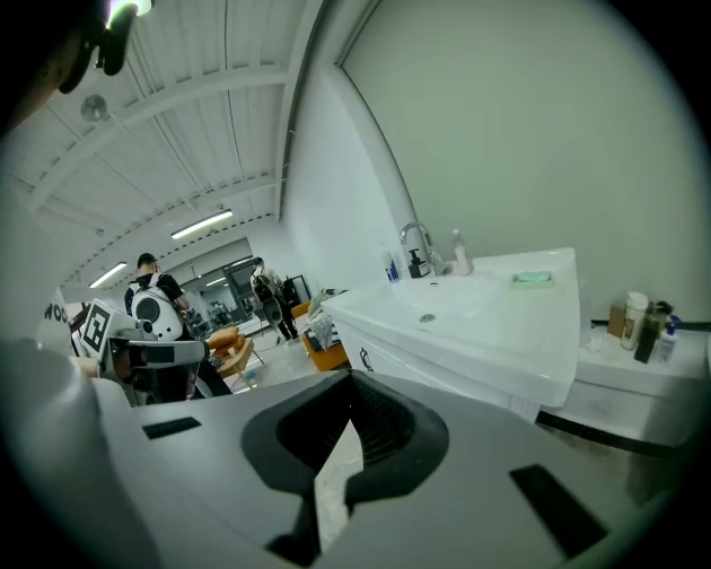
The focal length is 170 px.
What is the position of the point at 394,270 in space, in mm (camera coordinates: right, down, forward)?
(224, -81, 967)

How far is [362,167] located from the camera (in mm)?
982

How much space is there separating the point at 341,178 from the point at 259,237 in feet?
12.022

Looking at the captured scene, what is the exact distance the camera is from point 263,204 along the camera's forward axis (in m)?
3.553

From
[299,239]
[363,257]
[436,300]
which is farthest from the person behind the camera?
[299,239]

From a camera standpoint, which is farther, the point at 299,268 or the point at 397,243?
the point at 299,268

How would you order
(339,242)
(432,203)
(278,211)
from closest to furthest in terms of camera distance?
(432,203) < (339,242) < (278,211)

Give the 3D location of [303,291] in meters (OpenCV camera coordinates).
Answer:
(-1.411, 0.196, 4.460)

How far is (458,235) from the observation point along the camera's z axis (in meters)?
0.567

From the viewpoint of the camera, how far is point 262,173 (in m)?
2.482

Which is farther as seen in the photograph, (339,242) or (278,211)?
(278,211)

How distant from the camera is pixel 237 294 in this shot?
3831 mm

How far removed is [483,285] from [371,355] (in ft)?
1.635

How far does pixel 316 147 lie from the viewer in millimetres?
1367

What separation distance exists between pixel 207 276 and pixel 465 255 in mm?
5128

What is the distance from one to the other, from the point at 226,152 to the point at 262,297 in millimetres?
2173

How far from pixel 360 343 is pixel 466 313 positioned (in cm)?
50.7

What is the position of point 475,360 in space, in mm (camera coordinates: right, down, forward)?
(175, 110, 205)

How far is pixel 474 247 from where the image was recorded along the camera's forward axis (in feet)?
2.527

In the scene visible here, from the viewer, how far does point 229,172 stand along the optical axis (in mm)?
2023

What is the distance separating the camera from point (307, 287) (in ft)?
14.644

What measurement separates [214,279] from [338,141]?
4376 mm

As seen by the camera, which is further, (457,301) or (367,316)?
(367,316)
